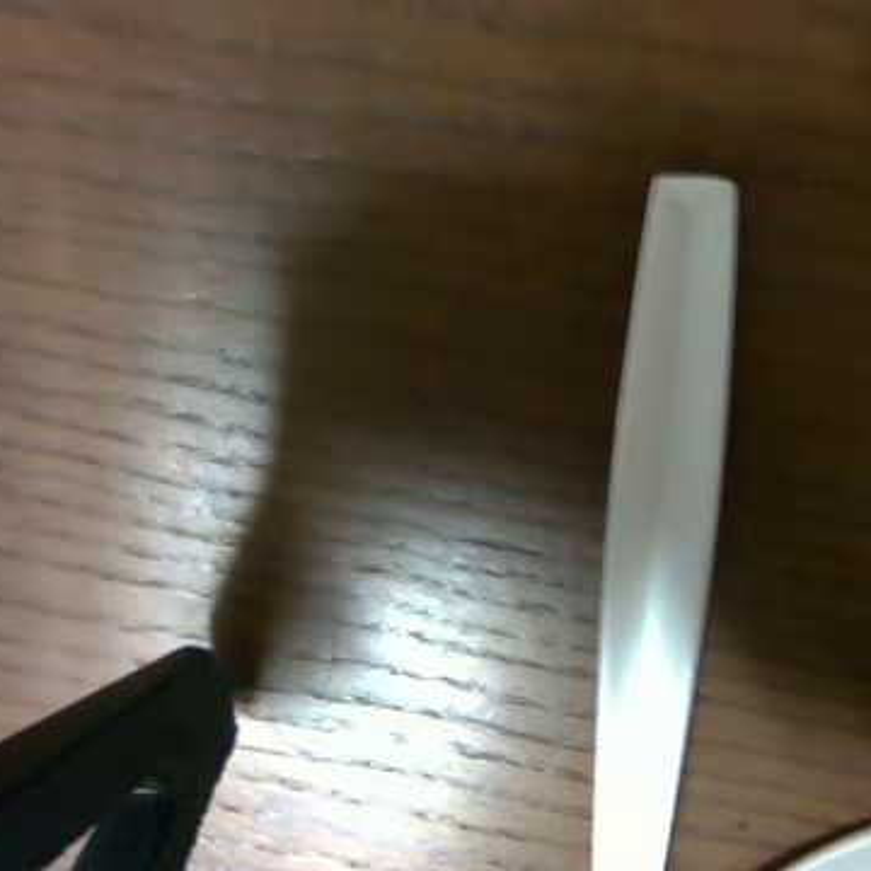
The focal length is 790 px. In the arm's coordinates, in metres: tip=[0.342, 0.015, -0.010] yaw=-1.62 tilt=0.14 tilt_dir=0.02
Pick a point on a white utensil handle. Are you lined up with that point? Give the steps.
White utensil handle: pixel (666, 487)
Where the gripper would land: (555, 700)
Offset right in the picture ≈ 0.013 m
Offset up in the picture ≈ 0.030 m
Picture right, in the arm's axes = (cos(yaw), sin(yaw)) = (cos(-1.62), sin(-1.62)) = (-0.049, -0.999)
Picture up, in the arm's axes = (-sin(yaw), cos(yaw)) = (0.999, -0.049)
Move = offset right * picture right + offset up * picture up = 0.013 * (-0.049, -0.999) + 0.030 * (0.999, -0.049) = (0.029, -0.014) m
Goal = tip + move = (0.342, 0.015) + (0.029, -0.014) = (0.371, 0.001) m
Distance to move = sqrt(0.029^2 + (-0.014)^2) = 0.032 m
Lined up (within 0.02 m)? 0.032 >= 0.02, so no
